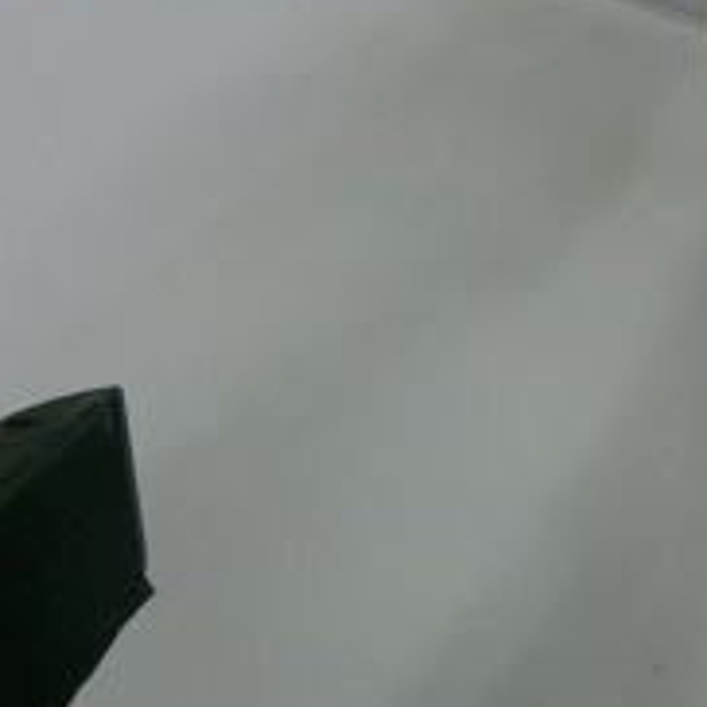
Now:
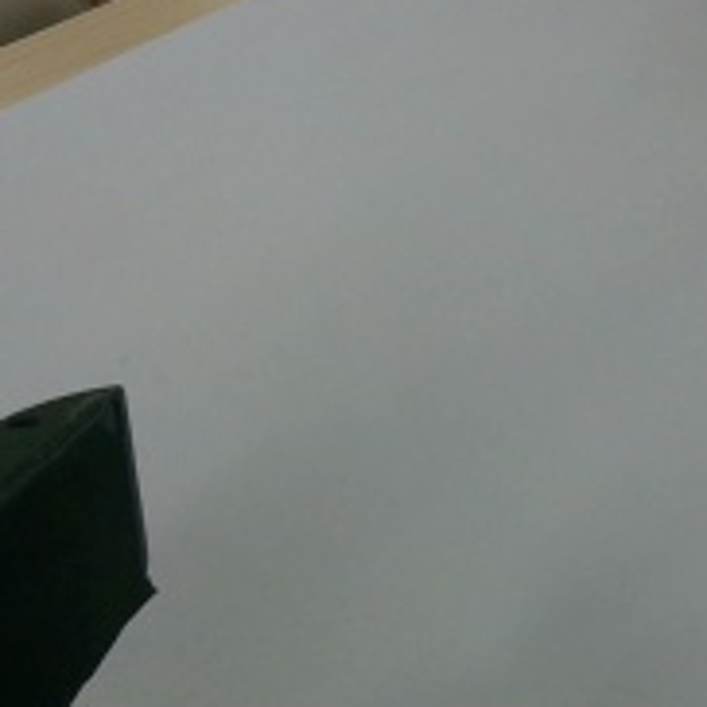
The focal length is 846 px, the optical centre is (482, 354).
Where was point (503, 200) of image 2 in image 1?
[189, 274]
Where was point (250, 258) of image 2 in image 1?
out of view
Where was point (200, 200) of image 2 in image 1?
out of view
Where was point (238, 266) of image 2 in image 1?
out of view
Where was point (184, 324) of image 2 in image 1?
out of view
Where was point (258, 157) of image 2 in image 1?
out of view
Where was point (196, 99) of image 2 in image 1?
out of view
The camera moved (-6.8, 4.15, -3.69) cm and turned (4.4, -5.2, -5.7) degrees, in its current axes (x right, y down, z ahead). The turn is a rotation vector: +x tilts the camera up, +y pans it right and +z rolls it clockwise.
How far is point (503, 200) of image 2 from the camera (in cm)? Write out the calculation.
Match in image 1: (189, 274)
Lens distortion: small
With the camera's turn undone = (189, 274) rotated by (-4.4, 5.2, 5.7) degrees = (280, 316)
Shift in x = 280 − 503 = -223 px
Pixels from centre = 280 − 482 = -202 px
Depth = (focal length × move right − pixels from centre × move ahead) ÷ shift = (846 × (-6.8) − (-202) × (-3.69)) ÷ (-223) = (-5752.8 − 745.38) ÷ (-223) = -6498.18 ÷ (-223) = 29.1 cm
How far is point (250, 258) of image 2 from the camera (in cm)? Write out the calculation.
Match in image 1: out of view, so can't triangulate
Depth ≈ 27.4 cm
